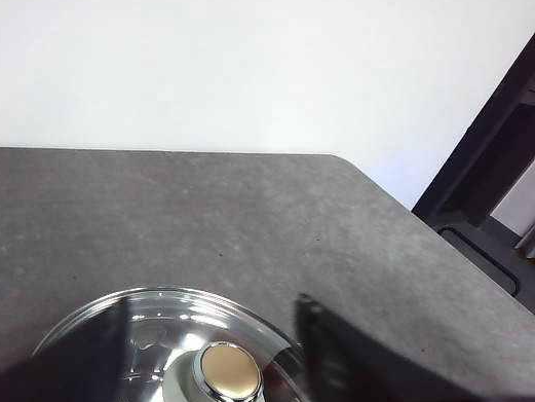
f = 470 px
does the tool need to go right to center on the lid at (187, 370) no
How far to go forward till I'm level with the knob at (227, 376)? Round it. Looks like 11 cm.
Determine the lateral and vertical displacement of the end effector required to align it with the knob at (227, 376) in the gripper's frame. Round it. The gripper should go 1 cm right and 12 cm down.
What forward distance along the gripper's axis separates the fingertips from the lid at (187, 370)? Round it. Roughly 13 cm.
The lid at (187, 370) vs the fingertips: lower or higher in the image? In the image, the lid at (187, 370) appears lower than the fingertips.
